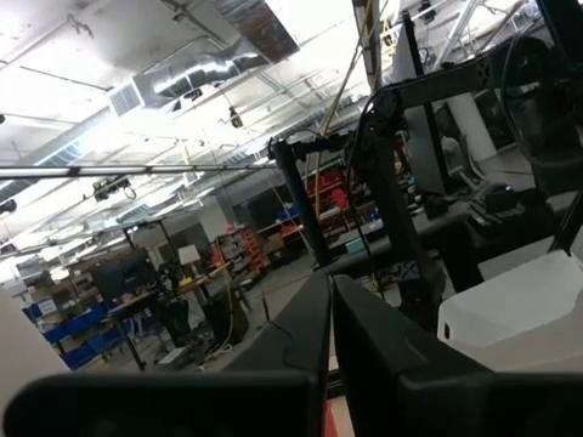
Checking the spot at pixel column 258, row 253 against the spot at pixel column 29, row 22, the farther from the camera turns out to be the spot at pixel column 258, row 253.
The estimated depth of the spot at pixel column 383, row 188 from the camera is 0.63 meters.
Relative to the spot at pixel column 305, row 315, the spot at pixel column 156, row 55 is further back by 3.50 meters.
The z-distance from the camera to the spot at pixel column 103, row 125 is 3.96 meters.
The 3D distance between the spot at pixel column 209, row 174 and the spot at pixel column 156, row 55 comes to 2.01 meters.
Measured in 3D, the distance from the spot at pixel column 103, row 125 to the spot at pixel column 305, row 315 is 4.42 meters.
